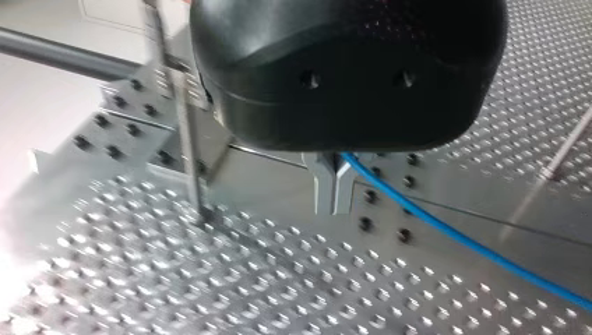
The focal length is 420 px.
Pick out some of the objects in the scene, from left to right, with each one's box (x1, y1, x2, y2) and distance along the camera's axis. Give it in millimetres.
- black tube: [0, 28, 140, 81], 489 mm
- black bolt: [73, 135, 89, 149], 351 mm
- black bolt: [94, 114, 109, 127], 372 mm
- black bolt: [105, 145, 121, 159], 349 mm
- black bolt: [127, 123, 140, 137], 370 mm
- black bolt: [144, 105, 158, 117], 390 mm
- black bolt: [158, 151, 173, 165], 346 mm
- metal rod: [175, 73, 204, 216], 260 mm
- black bolt: [359, 216, 373, 232], 324 mm
- black bolt: [364, 190, 377, 204], 345 mm
- black bolt: [397, 229, 412, 244], 322 mm
- black bolt: [404, 176, 415, 188], 363 mm
- black bolt: [406, 154, 419, 166], 386 mm
- metal rod: [540, 106, 592, 180], 394 mm

